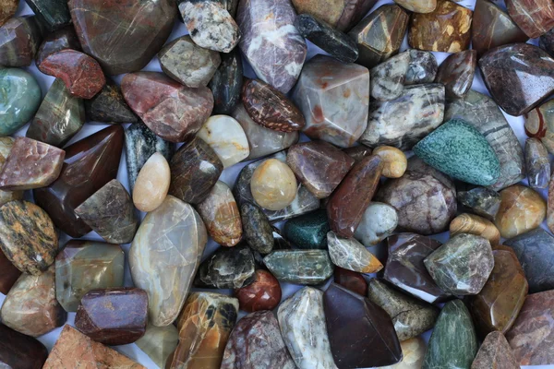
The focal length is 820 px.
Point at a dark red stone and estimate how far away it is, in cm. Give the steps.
Position in the image: (81, 178)
Edges: (54, 222), (115, 125)
Apparent size = sqrt((115 - 54)**2 + (222 - 125)**2) = 115 px
Physical size ~ 3.9 cm
Distance = focal length * physical size / apparent size = 820 * 3.9 / 115 = 27.8 cm
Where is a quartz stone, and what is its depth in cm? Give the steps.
Position in the image: (167, 257)
Edges: (156, 326), (175, 197)
Apparent size = sqrt((175 - 156)**2 + (326 - 197)**2) = 130 px
Physical size ~ 4.4 cm
Distance = focal length * physical size / apparent size = 820 * 4.4 / 130 = 27.8 cm
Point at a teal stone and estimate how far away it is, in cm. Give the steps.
Position in the image: (460, 153)
Edges: (426, 136), (499, 172)
Apparent size = sqrt((499 - 426)**2 + (172 - 136)**2) = 81 px
Physical size ~ 2.9 cm
Distance = focal length * physical size / apparent size = 820 * 2.9 / 81 = 29.4 cm
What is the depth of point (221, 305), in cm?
28.4
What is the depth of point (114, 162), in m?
0.28
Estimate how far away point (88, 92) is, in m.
0.28
